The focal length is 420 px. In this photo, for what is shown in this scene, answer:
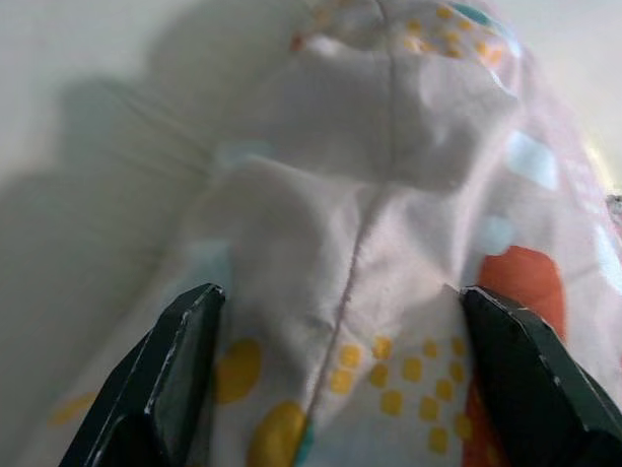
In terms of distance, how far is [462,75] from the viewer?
0.142m

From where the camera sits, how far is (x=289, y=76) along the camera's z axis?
6.61 inches

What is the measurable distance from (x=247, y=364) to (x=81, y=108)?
0.161 metres

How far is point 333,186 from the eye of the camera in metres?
0.115

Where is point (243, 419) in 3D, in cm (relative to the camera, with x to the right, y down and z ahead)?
(-1.4, 3.8, 8.5)

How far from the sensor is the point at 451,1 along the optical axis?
0.588 feet

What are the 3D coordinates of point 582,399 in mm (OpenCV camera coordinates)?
(46, 28, 70)

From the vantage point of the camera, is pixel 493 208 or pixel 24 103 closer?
pixel 493 208

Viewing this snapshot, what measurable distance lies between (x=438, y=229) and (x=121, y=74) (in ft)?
0.602

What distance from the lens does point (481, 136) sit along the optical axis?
0.126 meters

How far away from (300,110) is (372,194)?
0.059 meters

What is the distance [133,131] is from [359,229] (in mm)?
152

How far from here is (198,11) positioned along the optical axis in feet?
0.861

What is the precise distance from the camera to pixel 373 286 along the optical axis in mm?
97

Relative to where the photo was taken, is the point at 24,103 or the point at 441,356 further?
the point at 24,103

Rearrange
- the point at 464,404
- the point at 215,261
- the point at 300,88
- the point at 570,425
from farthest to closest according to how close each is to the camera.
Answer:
the point at 300,88 > the point at 215,261 > the point at 464,404 > the point at 570,425

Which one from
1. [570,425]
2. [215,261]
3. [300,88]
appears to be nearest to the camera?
[570,425]

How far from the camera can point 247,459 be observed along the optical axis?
7.9cm

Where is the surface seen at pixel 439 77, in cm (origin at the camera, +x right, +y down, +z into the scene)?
(4.3, -5.2, 13.8)

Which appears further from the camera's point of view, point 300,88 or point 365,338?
point 300,88

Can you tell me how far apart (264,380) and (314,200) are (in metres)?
0.046

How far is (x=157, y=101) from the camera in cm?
22.1

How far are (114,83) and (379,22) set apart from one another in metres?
0.133
